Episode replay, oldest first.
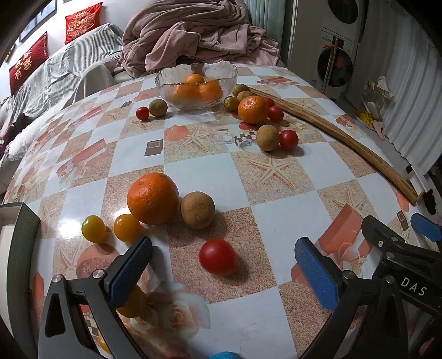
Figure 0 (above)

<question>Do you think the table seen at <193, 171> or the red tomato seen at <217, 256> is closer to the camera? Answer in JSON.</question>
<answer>{"answer": "red tomato"}</answer>
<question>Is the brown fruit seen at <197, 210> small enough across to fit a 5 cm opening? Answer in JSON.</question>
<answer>{"answer": true}</answer>
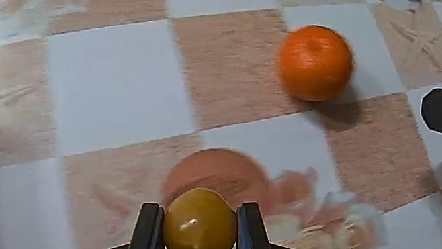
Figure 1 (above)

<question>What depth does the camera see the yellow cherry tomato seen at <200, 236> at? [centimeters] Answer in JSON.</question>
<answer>{"answer_cm": 10.9}</answer>
